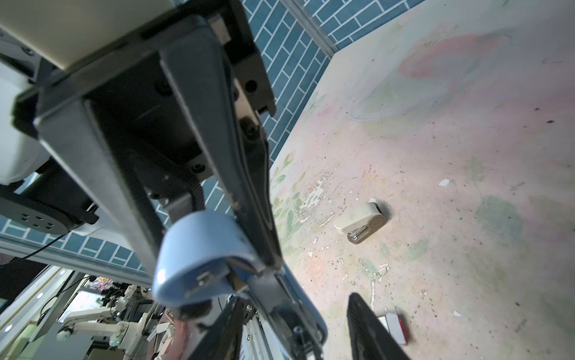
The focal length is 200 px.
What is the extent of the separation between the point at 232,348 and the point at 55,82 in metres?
0.104

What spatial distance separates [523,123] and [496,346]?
0.693 ft

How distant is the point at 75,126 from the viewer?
0.062 metres

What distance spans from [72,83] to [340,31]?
33.54 inches

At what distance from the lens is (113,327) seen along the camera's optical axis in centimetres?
104.4

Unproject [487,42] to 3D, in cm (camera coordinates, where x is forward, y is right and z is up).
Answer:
(29.4, 28.4, 20.0)

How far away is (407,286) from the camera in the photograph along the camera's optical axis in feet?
0.767

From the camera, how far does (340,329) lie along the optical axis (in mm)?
273

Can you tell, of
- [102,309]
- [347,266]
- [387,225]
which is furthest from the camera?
[102,309]

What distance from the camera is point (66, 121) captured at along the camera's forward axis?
0.202 ft

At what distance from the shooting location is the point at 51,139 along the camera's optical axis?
61 mm

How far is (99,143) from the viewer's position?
2.43 inches

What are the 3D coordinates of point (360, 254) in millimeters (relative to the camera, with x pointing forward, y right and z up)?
(301, 101, -92)

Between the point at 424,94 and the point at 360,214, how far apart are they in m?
0.228

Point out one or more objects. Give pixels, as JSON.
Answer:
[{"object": "blue stapler", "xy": [199, 249]}]

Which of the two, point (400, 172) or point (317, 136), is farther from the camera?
point (317, 136)

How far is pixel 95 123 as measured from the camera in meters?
0.062

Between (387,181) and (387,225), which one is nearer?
(387,225)
